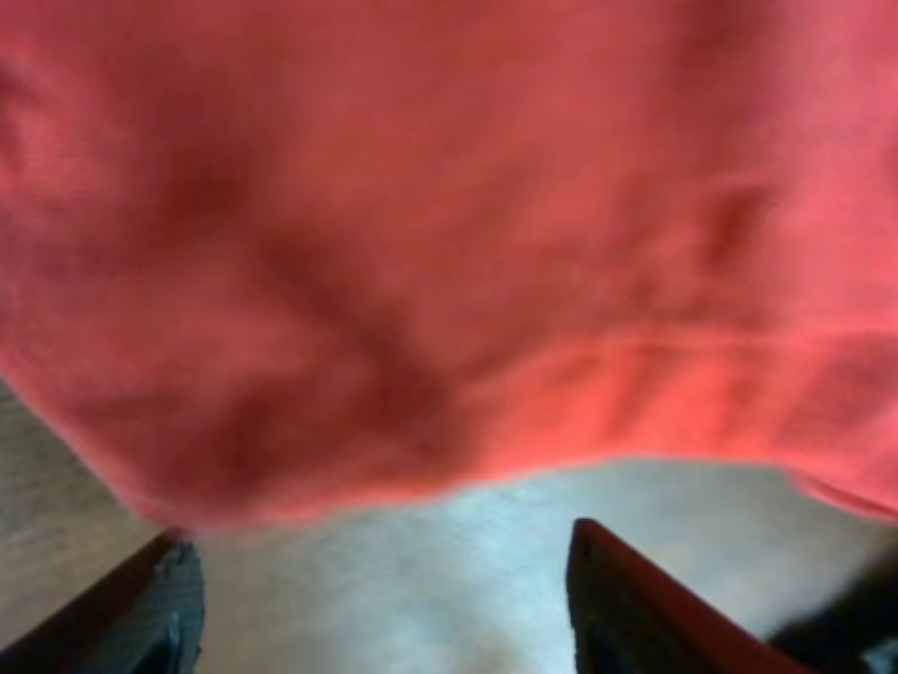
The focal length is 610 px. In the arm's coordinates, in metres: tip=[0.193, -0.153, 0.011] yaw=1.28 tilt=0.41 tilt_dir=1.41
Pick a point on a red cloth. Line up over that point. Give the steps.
Red cloth: pixel (363, 251)
Going straight down, the gripper lands at: (330, 463)
Gap right in the image ≈ 0.008 m
Gap up in the image ≈ 0.041 m
Image right, in the arm's axes = (cos(yaw), sin(yaw)) = (cos(1.28), sin(1.28)) = (0.287, 0.958)
Image up, in the arm's axes = (-sin(yaw), cos(yaw)) = (-0.958, 0.287)
Move = gap right × image right + gap up × image up = 0.008 × (0.287, 0.958) + 0.041 × (-0.958, 0.287) = (-0.037, 0.019) m
New position = tip + move = (0.193, -0.153) + (-0.037, 0.019) = (0.156, -0.134) m
Length of the move = √((-0.037)² + 0.019²) = 0.042 m
Lined up before the move (within 0.02 m)? 0.042 ≥ 0.02, so no
